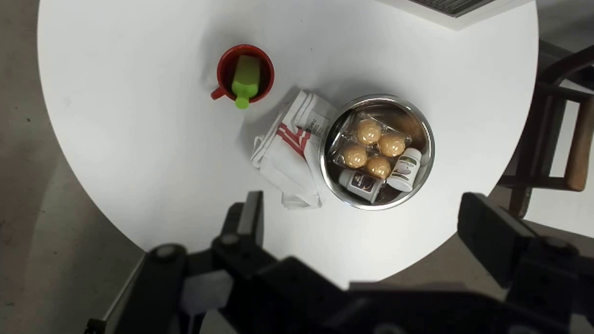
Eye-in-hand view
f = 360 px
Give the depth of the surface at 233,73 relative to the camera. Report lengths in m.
about 0.597m
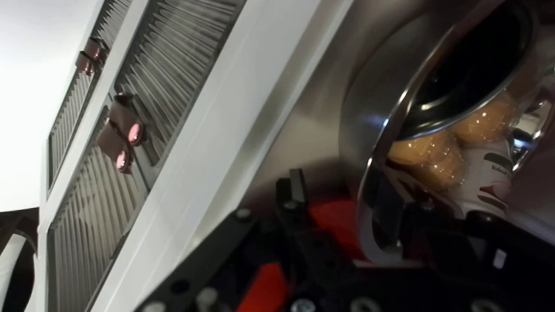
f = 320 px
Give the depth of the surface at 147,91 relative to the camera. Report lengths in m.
about 0.305m
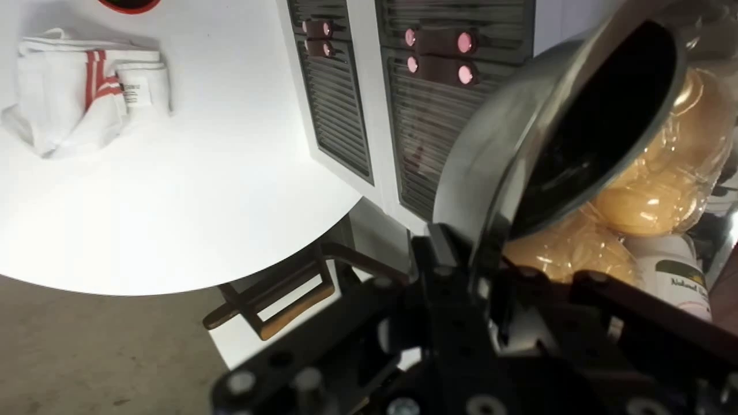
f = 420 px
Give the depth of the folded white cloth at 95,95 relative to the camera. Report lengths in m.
about 0.578m
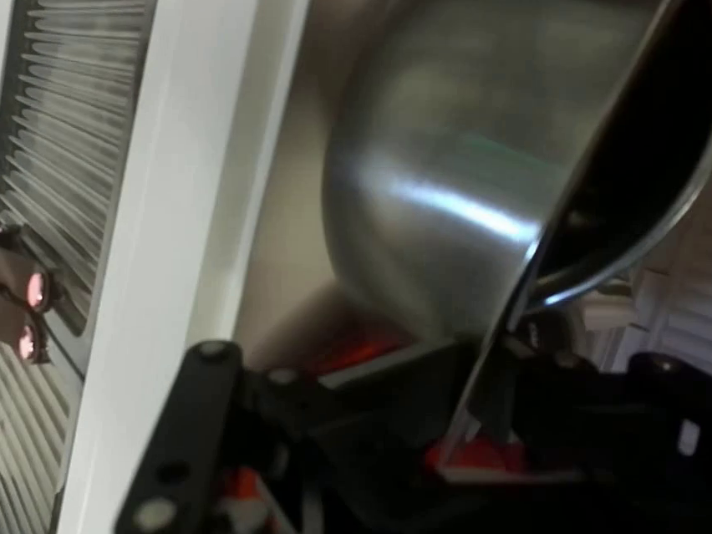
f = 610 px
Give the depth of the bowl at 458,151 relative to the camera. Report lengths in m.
about 0.159m
